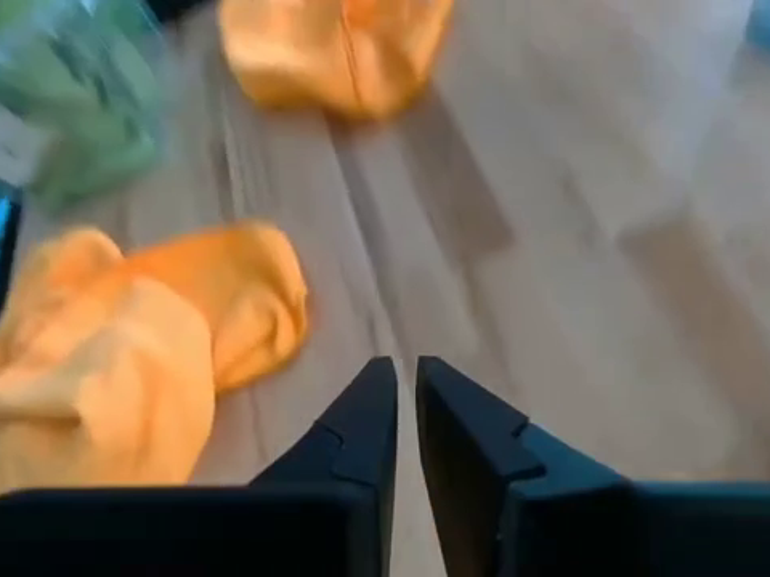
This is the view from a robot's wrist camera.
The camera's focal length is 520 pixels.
In the wrist camera's image, what's the vertical gap between the orange cloth located at (x=339, y=55) and the gripper's pointing direction? Roughly is fine.
up by 8cm
What forward advance puts the fingertips level with the orange cloth located at (x=339, y=55)? Roughly is fine.
~33cm
How big is the sideways gap from the hand to the orange cloth located at (x=339, y=55), and which way? Roughly is fine.
left by 3cm
